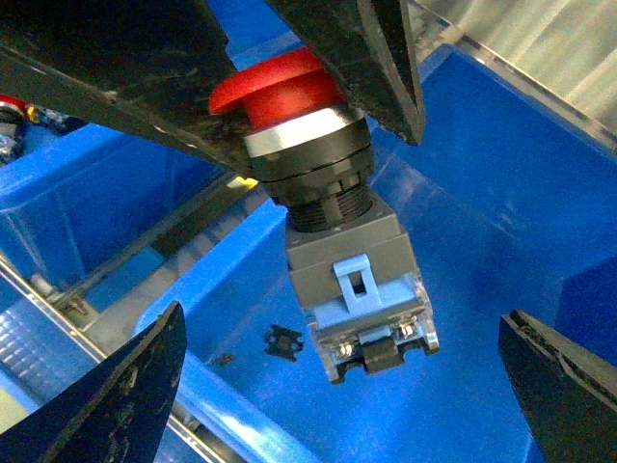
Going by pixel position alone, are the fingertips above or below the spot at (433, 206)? The fingertips appear below the spot at (433, 206) in the image.
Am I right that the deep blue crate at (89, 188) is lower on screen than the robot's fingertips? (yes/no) No.
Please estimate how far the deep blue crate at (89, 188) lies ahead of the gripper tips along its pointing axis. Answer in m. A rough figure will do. Estimated 0.17 m.
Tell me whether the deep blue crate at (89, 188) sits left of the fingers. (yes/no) yes
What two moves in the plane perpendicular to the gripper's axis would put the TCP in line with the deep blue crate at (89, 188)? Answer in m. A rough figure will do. It's 0.16 m to the left and 0.03 m down in the gripper's frame.
